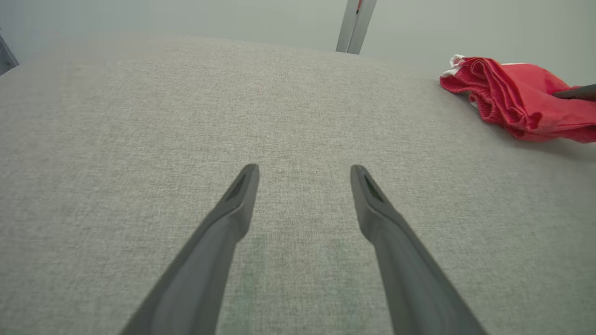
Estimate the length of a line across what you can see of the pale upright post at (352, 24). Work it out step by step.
Real size ≈ 7.6 cm
Opposite edges: (342, 22), (367, 28)
Size in pixels = √((367 - 342)² + (28 - 22)²) = 26 px
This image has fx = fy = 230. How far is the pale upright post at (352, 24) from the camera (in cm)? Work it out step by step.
Distance from the camera = focal length × real size / size in pixels = 230 × 7.6 / 26 = 67.2 cm
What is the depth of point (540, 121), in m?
0.21
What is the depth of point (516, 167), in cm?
21.2
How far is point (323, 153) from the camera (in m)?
0.19
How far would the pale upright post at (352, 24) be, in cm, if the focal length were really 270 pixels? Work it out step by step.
Distance from the camera = focal length × real size / size in pixels = 270 × 7.6 / 26 = 78.9 cm
